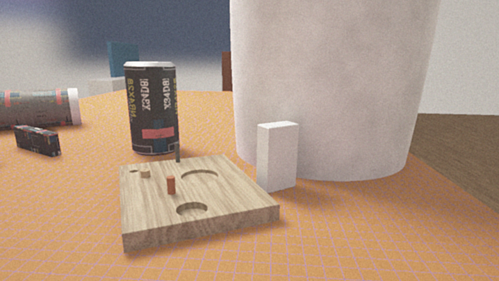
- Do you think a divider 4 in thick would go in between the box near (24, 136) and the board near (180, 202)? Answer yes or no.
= yes
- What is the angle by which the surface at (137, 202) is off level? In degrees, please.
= 0
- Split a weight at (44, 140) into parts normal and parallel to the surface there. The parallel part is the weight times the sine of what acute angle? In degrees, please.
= 90
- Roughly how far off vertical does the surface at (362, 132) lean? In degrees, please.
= 3
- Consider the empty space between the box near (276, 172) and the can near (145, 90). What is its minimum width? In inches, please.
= 6
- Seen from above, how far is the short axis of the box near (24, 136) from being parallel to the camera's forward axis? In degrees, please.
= 30
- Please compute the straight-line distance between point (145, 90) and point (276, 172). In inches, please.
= 8
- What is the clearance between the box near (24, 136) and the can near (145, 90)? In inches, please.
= 4
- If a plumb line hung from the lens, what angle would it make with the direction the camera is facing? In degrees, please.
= 75
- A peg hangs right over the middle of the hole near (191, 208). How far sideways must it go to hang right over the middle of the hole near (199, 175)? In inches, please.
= 3
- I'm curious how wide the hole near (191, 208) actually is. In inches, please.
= 1
